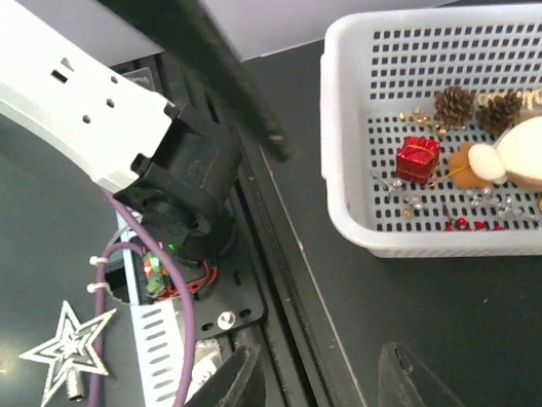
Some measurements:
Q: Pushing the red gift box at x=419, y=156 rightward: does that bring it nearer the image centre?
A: No.
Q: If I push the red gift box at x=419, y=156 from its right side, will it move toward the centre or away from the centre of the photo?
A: Toward the centre.
